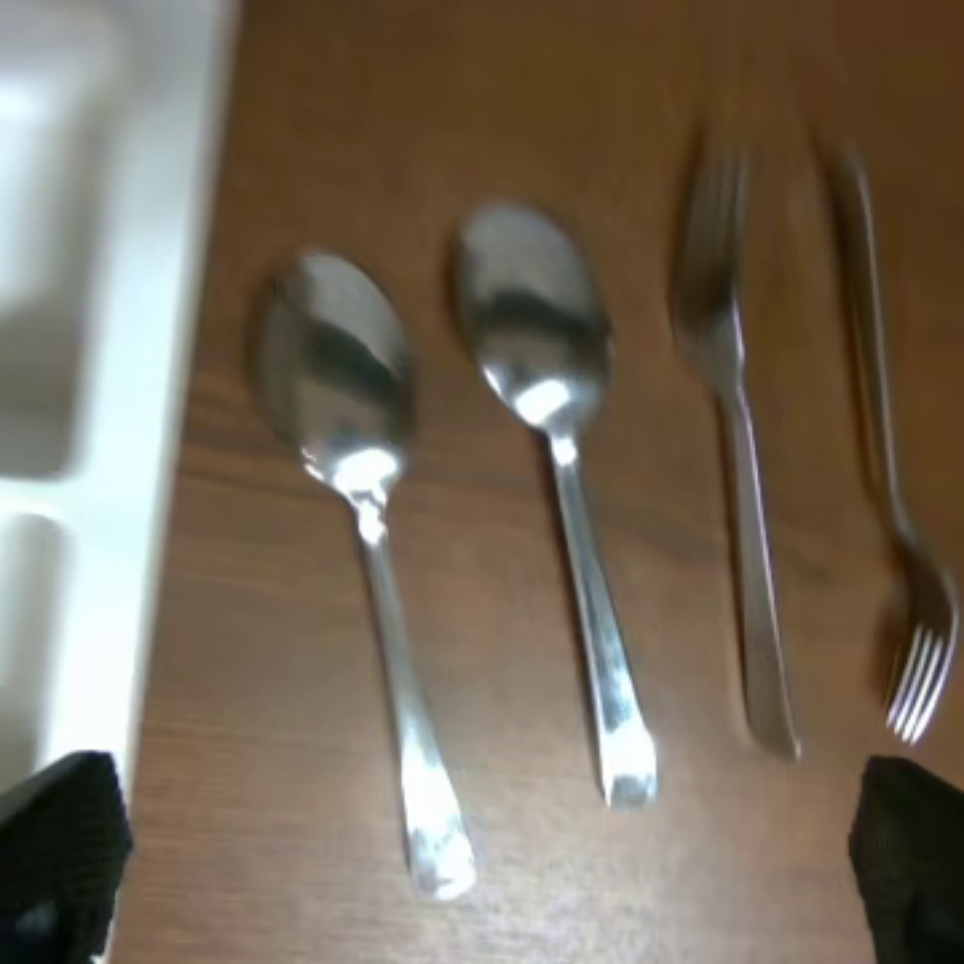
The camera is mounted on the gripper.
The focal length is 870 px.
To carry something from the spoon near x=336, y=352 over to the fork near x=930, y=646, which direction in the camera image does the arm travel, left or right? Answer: Right.
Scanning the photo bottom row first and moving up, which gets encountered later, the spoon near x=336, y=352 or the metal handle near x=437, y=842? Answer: The spoon.
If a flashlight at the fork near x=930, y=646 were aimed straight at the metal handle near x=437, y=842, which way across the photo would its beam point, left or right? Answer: Left.
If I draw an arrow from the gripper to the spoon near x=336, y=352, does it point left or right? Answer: Left.
